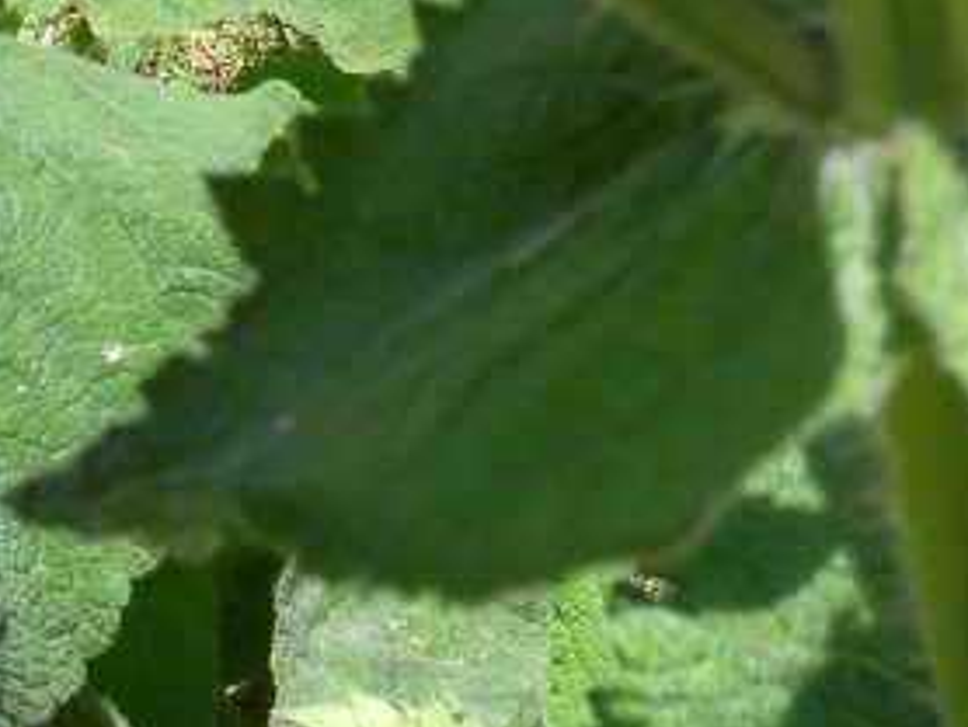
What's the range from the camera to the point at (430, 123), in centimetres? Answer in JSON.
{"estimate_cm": 42.9}
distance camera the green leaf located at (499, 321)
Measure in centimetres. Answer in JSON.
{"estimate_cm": 40.0}
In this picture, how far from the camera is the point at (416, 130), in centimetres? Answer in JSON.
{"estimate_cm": 42.9}
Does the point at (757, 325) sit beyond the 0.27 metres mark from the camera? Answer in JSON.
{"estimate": true}
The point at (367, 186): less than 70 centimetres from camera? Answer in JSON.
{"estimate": true}
